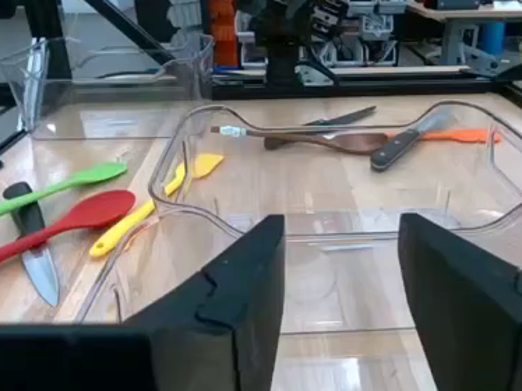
the red spoon at [103, 208] side-to-side offset from the jaws: 193 millimeters left
the red spoon at [103, 208] ahead of fingertips along the approach axis: 278 millimeters
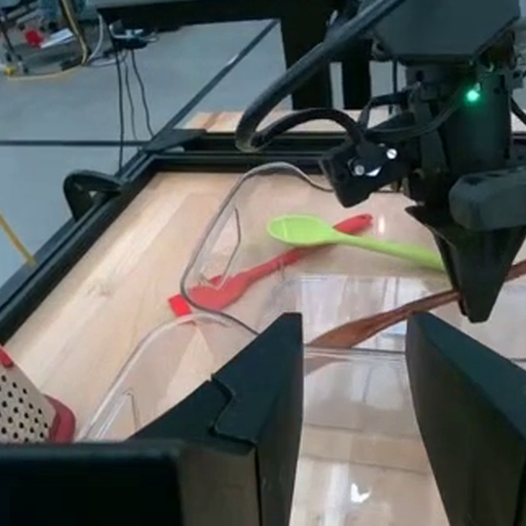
the red spoon side-to-side offset from the jaws: 85 millimeters left
the red spoon ahead of fingertips along the approach axis: 317 millimeters
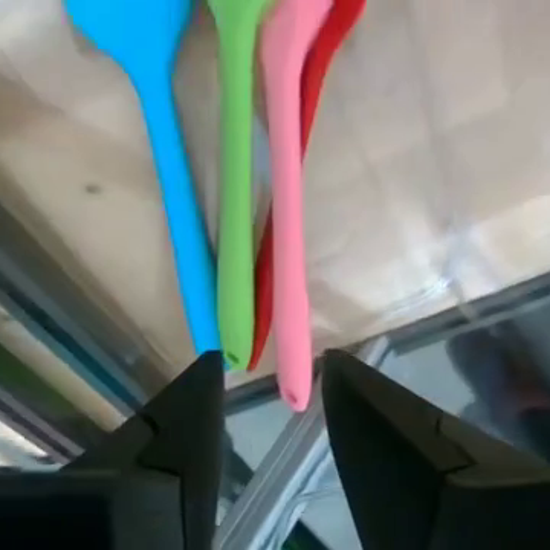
the pink handle side-to-side offset from the jaws: 8 millimeters right
the pink handle ahead of fingertips along the approach axis: 47 millimeters
